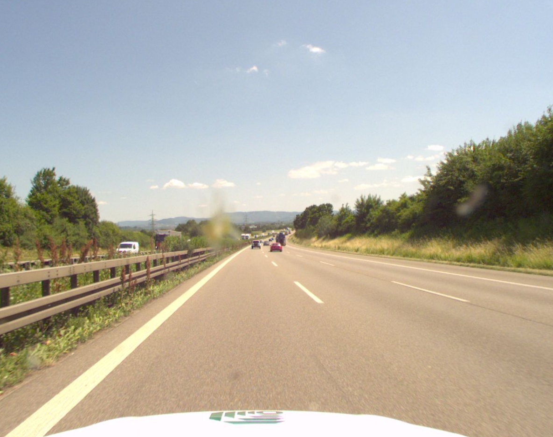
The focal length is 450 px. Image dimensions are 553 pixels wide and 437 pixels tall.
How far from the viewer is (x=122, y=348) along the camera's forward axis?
6368mm

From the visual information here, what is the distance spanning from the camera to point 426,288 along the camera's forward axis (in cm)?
1504

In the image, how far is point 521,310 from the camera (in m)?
10.2

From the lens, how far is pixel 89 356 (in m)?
5.89

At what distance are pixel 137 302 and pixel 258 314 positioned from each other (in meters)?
3.02

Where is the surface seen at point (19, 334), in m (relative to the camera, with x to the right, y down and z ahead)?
(-3.60, 1.60, 5.94)

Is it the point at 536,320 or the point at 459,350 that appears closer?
the point at 459,350

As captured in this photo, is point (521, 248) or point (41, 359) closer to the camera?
point (41, 359)

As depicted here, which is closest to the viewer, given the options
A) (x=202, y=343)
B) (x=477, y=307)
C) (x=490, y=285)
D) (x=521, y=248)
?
(x=202, y=343)

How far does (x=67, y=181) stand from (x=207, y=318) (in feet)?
217

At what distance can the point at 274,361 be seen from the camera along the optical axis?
569 cm

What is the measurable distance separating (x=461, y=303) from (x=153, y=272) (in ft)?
30.2

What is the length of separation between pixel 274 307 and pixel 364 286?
20.2 ft

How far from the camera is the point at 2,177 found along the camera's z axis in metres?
52.6

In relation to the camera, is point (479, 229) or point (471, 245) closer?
point (471, 245)

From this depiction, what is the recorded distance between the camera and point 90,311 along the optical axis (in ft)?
27.8

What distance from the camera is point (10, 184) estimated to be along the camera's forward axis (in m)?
53.0

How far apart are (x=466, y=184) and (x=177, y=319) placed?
39.6m

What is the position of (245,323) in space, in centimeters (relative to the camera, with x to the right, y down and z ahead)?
(-63, 199, 847)

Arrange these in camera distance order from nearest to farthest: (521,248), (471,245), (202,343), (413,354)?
(413,354)
(202,343)
(521,248)
(471,245)

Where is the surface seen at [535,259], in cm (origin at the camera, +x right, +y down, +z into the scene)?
(1347, 218, 2498)

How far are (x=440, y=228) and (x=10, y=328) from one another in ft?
158

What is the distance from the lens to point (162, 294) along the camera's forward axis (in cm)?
1316
